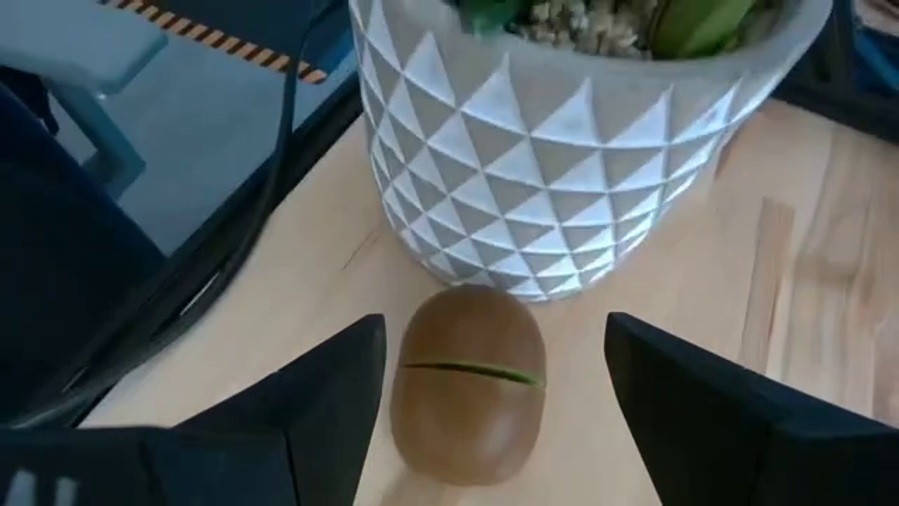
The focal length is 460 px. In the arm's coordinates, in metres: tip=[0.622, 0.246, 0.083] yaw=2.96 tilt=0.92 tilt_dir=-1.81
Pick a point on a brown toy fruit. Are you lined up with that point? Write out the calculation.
Brown toy fruit: pixel (467, 408)
Going straight down, the gripper lands at: (485, 381)
Gap right in the picture ≈ -0.006 m
Gap up in the picture ≈ -0.008 m
Picture right, in the arm's axes = (cos(yaw), sin(yaw)) = (cos(2.96), sin(2.96)) = (-0.984, 0.181)
Picture up, in the arm's axes = (-sin(yaw), cos(yaw)) = (-0.181, -0.984)
Move = gap right * picture right + gap up * picture up = -0.006 * (-0.984, 0.181) + (-0.008) * (-0.181, -0.984) = (0.007, 0.007) m
New position = tip + move = (0.622, 0.246) + (0.007, 0.007) = (0.629, 0.253) m
Length of the move = sqrt(0.007^2 + 0.007^2) = 0.010 m
Lined up (within 0.02 m)? 0.010 < 0.02, so yes
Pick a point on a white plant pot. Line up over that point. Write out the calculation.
White plant pot: pixel (541, 145)
Going straight down, the gripper lands at: (485, 381)
Gap right in the picture ≈ 0.008 m
Gap up in the picture ≈ 0.040 m
Picture right, in the arm's axes = (cos(yaw), sin(yaw)) = (cos(2.96), sin(2.96)) = (-0.984, 0.181)
Picture up, in the arm's axes = (-sin(yaw), cos(yaw)) = (-0.181, -0.984)
Move = gap right * picture right + gap up * picture up = 0.008 * (-0.984, 0.181) + 0.040 * (-0.181, -0.984) = (-0.015, -0.038) m
New position = tip + move = (0.622, 0.246) + (-0.015, -0.038) = (0.607, 0.208) m
Length of the move = sqrt((-0.015)^2 + (-0.038)^2) = 0.041 m
Lined up before the move (within 0.02 m)? 0.041 >= 0.02, so no
